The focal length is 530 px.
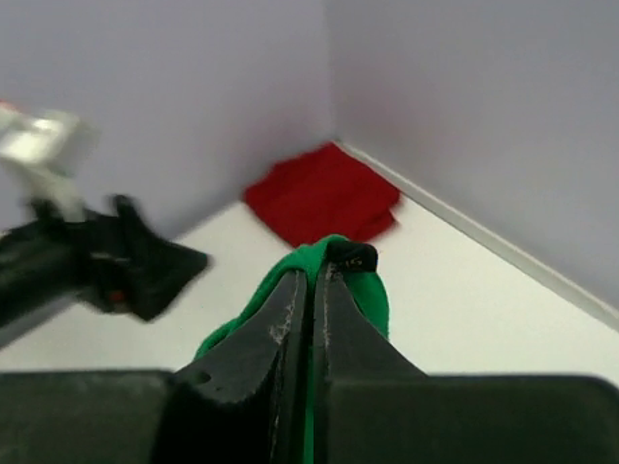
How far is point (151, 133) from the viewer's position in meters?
0.855

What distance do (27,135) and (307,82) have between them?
0.749 m

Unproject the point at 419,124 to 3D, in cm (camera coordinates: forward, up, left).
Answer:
(88.8, 18.3, -18.7)

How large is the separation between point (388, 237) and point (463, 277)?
0.461ft

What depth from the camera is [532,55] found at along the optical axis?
0.654m

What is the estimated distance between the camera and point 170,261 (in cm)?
41.7

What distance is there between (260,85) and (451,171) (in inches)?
14.69

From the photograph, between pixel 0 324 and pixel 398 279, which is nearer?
pixel 0 324

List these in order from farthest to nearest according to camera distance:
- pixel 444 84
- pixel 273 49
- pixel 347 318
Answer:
pixel 273 49 > pixel 444 84 > pixel 347 318

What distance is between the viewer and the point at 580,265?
79.1 cm

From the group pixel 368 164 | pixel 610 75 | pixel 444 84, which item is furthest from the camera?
pixel 368 164

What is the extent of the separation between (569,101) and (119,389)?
0.726 m

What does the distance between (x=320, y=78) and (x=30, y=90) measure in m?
0.522

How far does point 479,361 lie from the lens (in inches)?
28.56

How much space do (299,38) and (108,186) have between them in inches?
16.71

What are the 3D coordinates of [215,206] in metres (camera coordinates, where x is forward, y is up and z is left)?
(1.010, 0.049, 0.175)

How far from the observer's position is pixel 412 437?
0.105ft

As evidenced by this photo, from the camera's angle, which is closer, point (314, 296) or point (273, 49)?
point (314, 296)

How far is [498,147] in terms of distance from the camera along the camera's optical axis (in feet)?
2.570

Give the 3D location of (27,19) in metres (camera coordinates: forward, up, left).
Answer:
(0.652, 0.262, 0.346)

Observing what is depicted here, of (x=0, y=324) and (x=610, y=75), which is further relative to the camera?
(x=610, y=75)

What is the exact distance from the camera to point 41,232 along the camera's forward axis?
1.200 feet

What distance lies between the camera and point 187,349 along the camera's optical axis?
788 mm
